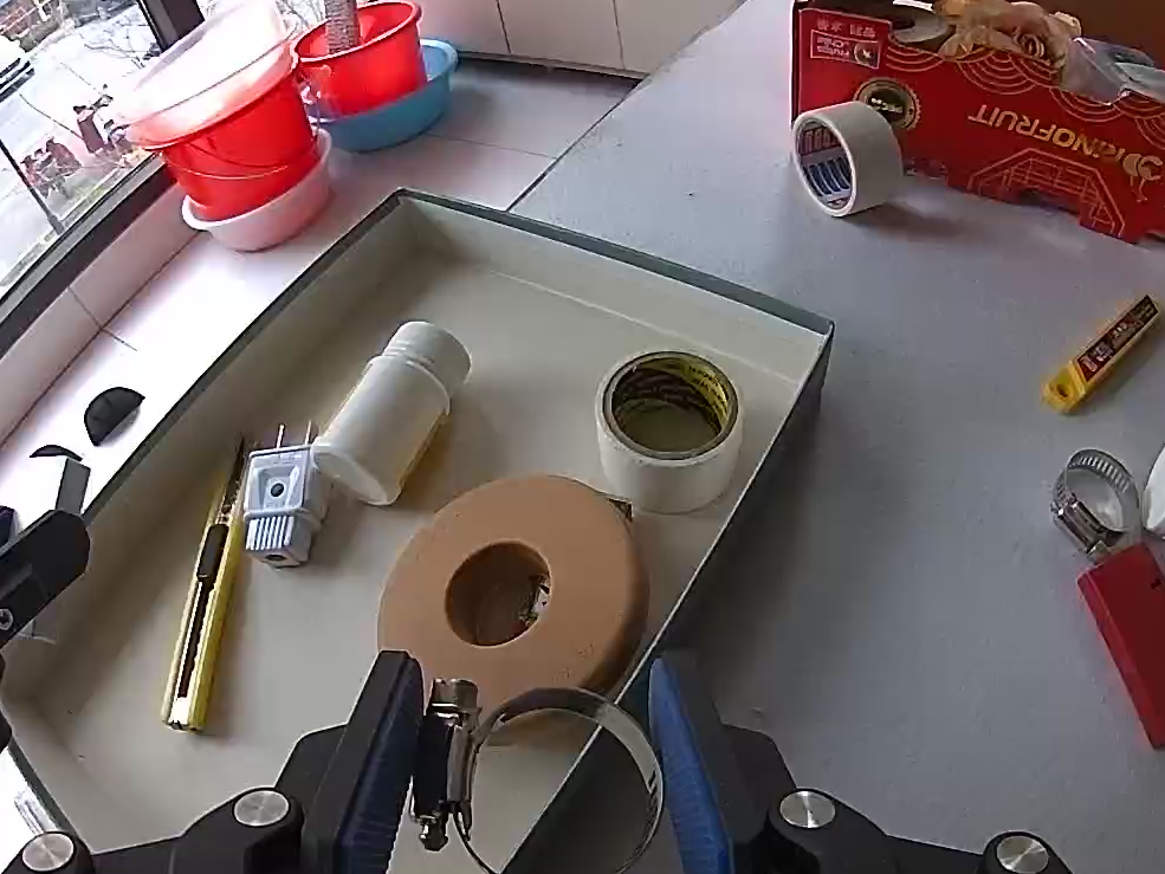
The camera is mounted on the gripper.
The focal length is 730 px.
**Question:** Placing cropped thumbnails of the tape roll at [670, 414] and the white bottle at [407, 387] side by side in their original left-to-right order, which would be at the right end, the tape roll or the white bottle at [407, 387]?
**Answer:** the tape roll

**Question:** If the camera had to face away from the white bottle at [407, 387], which way would it rotate, left or right?
**Answer:** right

